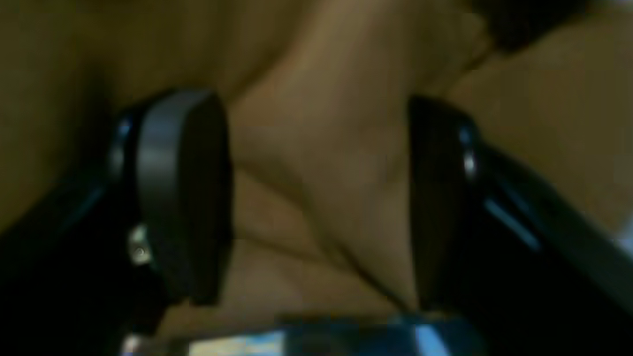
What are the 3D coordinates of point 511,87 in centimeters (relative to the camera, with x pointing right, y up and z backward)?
(5.1, 2.4, -12.7)

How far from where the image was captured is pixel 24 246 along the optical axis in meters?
0.068

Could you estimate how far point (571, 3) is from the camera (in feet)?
0.428

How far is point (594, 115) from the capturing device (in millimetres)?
126

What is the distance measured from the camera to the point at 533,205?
0.255 ft

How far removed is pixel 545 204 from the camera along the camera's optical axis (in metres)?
0.078

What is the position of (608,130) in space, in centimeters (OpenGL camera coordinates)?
(7.4, 1.2, -12.5)

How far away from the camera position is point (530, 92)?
12.7 centimetres

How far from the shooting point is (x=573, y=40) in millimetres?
129

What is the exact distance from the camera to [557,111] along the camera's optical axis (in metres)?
0.126

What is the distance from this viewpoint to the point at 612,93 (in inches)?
4.98

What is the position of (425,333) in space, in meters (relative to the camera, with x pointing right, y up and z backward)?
(0.029, -0.042, -0.132)
